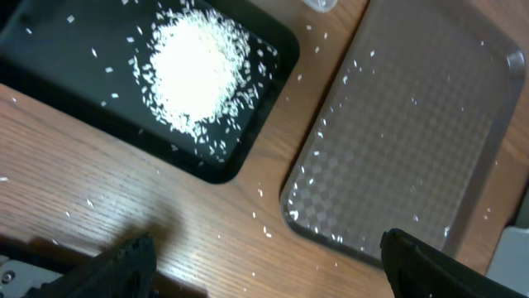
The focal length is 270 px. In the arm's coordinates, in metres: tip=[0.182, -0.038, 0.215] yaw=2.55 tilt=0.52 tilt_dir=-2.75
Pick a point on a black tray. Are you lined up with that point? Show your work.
Black tray: at (52, 69)
Going straight down, the gripper lands at: (207, 172)
Gap right in the picture ≈ -0.151 m
Gap up in the picture ≈ 0.107 m
Picture right, in the arm's axes = (cos(yaw), sin(yaw)) = (cos(2.55), sin(2.55)) = (-0.830, 0.558)
Picture up, in the arm's axes = (-sin(yaw), cos(yaw)) = (-0.558, -0.830)
Move = gap right * picture right + gap up * picture up = -0.151 * (-0.830, 0.558) + 0.107 * (-0.558, -0.830) = (0.066, -0.173) m
Target = tip + move = (0.182, -0.038) + (0.066, -0.173) = (0.248, -0.211) m
Distance to move = sqrt(0.066^2 + (-0.173)^2) = 0.185 m
Lined up (within 0.02 m)? 0.185 >= 0.02, so no
